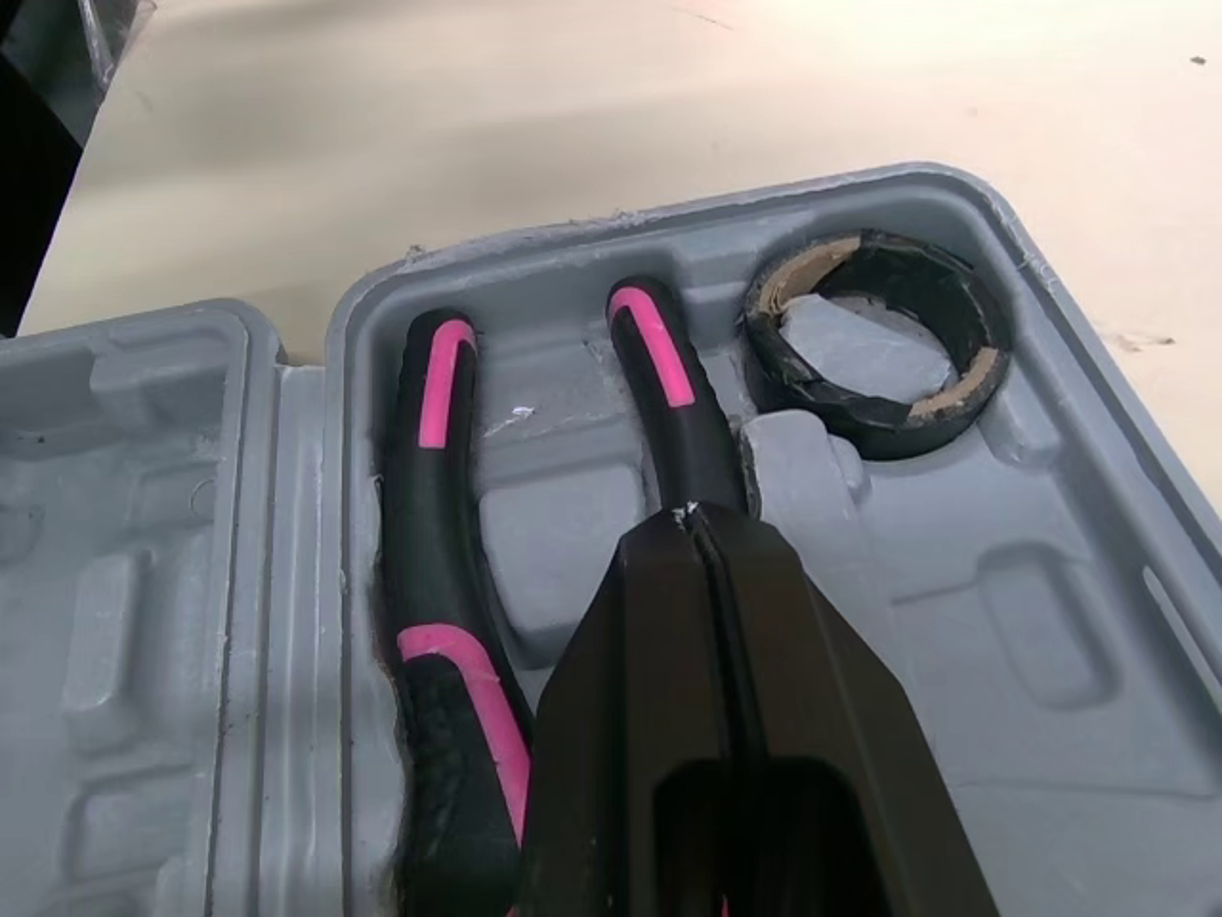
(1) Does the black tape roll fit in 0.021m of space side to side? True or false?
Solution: False
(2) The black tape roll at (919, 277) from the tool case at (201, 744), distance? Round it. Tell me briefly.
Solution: Roughly 0.13m.
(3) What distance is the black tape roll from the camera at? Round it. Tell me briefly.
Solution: Estimated at 0.13m.
